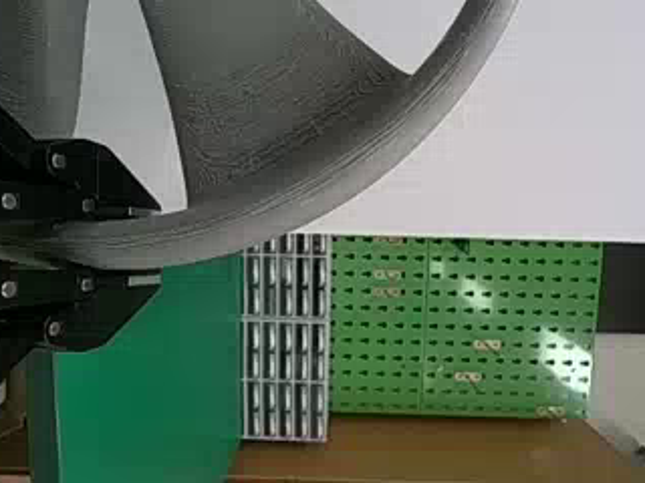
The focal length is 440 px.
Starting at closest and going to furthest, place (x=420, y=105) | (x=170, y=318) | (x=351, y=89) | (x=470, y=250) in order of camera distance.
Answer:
(x=420, y=105)
(x=351, y=89)
(x=170, y=318)
(x=470, y=250)

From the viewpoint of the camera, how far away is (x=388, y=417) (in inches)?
49.92

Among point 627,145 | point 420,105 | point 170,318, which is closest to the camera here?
point 420,105

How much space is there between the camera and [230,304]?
101.3cm

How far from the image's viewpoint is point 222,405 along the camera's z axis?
963 mm

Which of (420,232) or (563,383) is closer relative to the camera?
(420,232)

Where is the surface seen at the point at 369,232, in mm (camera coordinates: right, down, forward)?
(40, -8, 363)

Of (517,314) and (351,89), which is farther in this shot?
(517,314)

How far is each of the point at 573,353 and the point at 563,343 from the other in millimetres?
42

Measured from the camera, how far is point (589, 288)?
1.19 metres

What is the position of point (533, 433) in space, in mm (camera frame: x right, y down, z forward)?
(585, 536, 1180)

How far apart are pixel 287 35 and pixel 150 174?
10.53 inches

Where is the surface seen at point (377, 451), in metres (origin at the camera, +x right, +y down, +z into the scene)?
(0.143, 0.544, 1.110)

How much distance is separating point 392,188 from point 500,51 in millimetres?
139

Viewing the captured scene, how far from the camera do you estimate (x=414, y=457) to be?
1.09 metres

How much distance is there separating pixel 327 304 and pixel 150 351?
1.842ft

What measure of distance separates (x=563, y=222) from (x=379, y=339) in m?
0.95

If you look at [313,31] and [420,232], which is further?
[420,232]

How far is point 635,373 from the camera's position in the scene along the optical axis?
1259mm

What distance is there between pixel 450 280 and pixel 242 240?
117.2cm

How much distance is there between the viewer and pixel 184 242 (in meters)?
0.12

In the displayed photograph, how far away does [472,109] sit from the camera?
350 millimetres

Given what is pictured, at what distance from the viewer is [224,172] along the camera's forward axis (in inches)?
5.51
